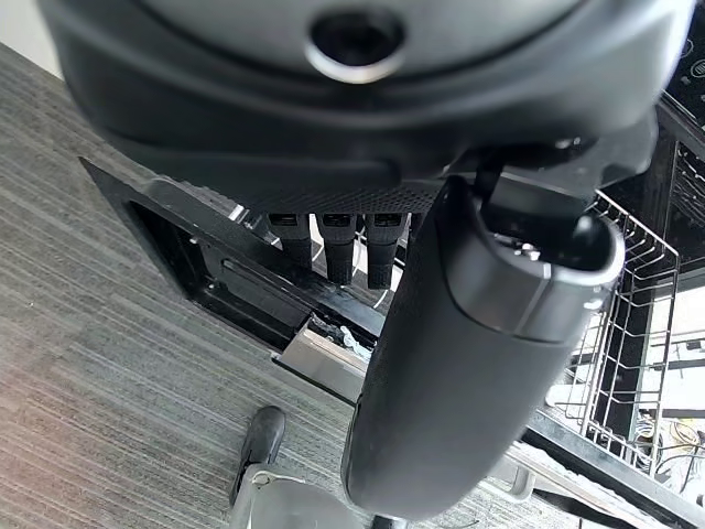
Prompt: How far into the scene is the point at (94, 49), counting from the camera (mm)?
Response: 42 millimeters

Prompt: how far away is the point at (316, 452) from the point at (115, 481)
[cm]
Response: 35.3 centimeters

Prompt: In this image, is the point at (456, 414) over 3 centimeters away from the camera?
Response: Yep

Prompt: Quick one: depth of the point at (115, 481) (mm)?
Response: 581 millimeters

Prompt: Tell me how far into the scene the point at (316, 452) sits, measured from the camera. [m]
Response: 0.692 meters

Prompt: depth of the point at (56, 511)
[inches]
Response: 21.5 inches

